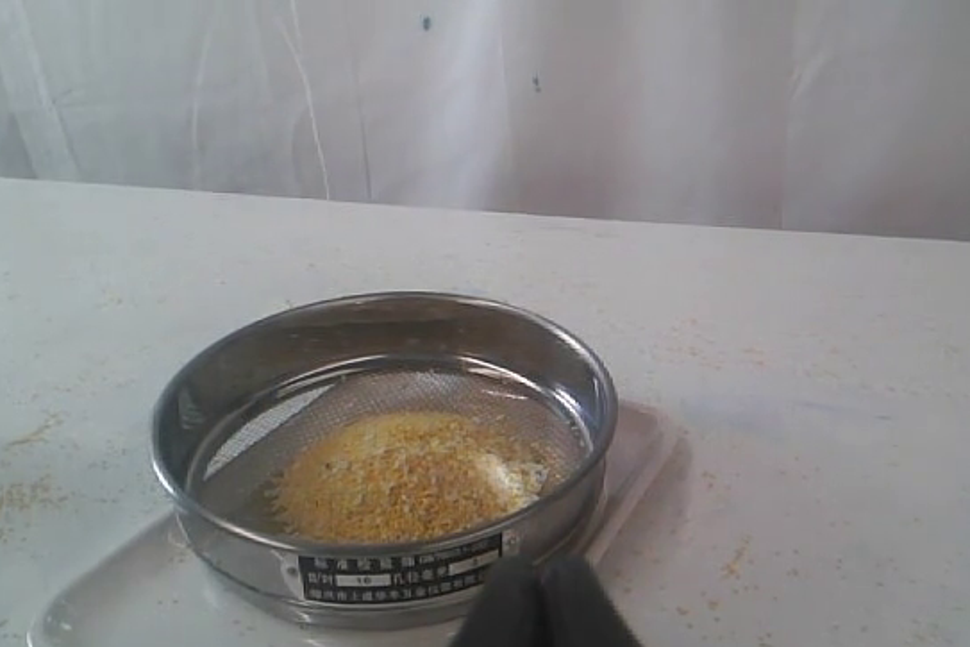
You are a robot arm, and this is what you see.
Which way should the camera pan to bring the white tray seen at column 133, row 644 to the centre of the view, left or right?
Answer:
left
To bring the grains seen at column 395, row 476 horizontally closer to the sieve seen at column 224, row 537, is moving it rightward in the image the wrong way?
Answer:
yes
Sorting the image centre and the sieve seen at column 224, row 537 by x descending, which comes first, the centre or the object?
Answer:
the centre
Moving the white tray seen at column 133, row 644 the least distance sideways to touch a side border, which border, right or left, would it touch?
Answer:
left
